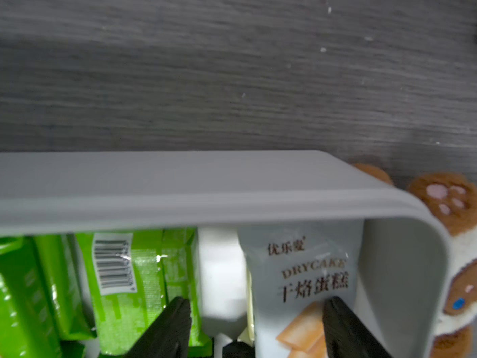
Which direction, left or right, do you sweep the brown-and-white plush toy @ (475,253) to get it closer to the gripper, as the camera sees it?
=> left
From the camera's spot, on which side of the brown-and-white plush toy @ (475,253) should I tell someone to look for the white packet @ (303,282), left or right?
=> left
